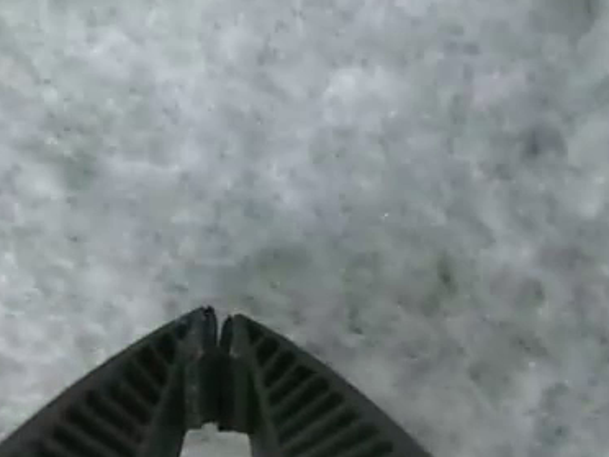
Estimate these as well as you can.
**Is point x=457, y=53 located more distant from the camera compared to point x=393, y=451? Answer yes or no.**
Yes.

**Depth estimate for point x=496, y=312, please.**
Approximately 14.3 centimetres.

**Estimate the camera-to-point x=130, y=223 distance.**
Approximately 13.0 centimetres.

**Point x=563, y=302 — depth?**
Approximately 14.6 centimetres.

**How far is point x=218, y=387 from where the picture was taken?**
Approximately 12.2 centimetres.

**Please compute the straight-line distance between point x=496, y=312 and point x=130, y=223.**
Approximately 7.0 centimetres.

